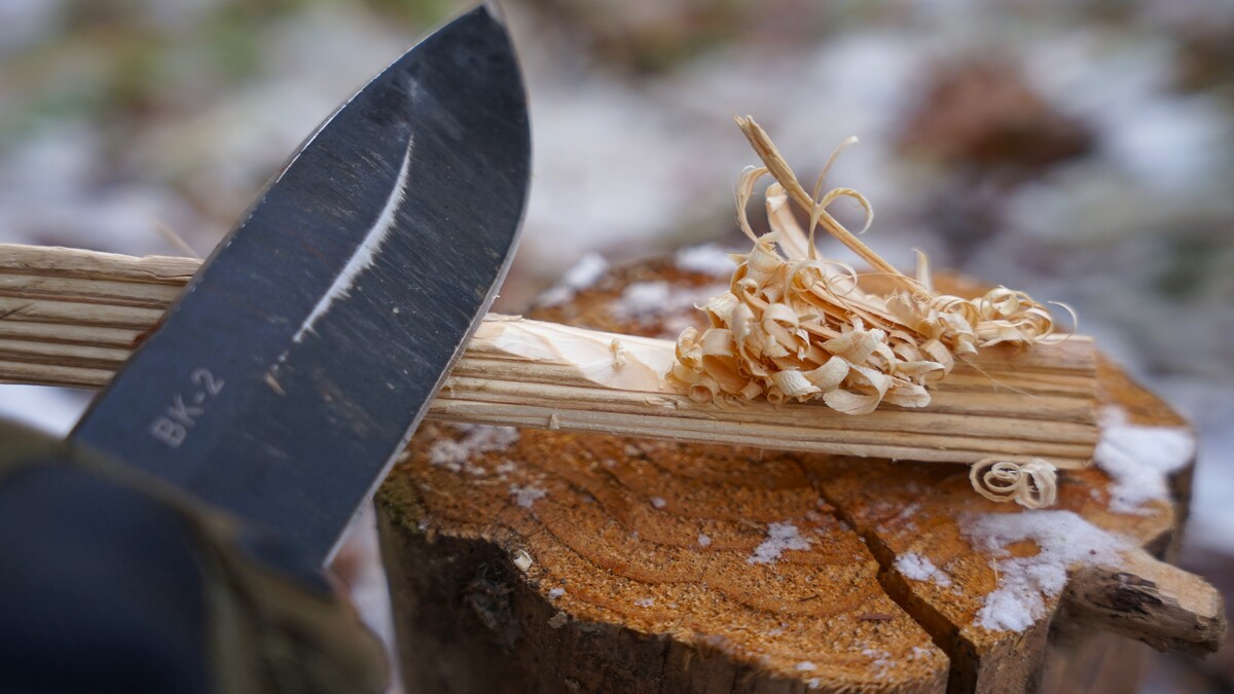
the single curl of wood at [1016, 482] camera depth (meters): 0.23
